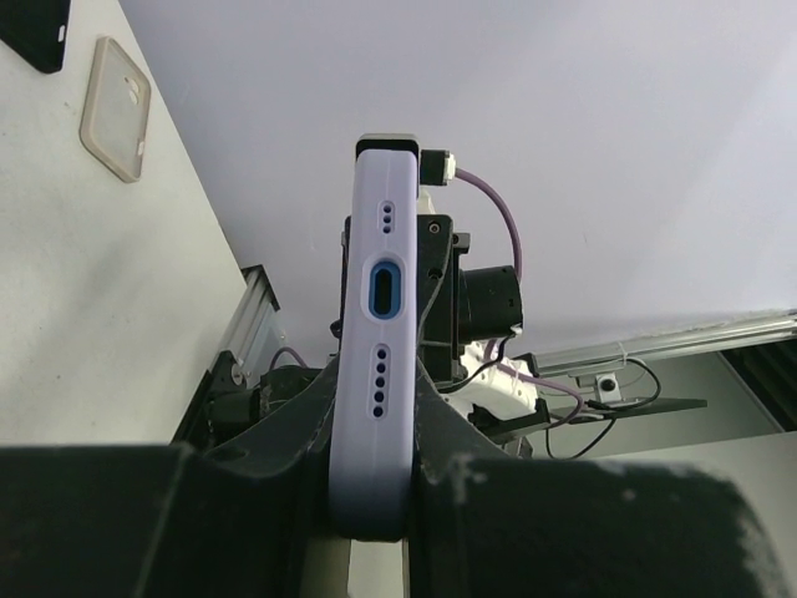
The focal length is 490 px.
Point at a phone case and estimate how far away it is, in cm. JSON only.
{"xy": [375, 398], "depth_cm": 8.3}
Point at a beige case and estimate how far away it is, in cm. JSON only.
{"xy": [120, 90], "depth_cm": 52.6}
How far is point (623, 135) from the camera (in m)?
0.722
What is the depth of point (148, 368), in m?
0.504
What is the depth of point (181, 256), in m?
0.605
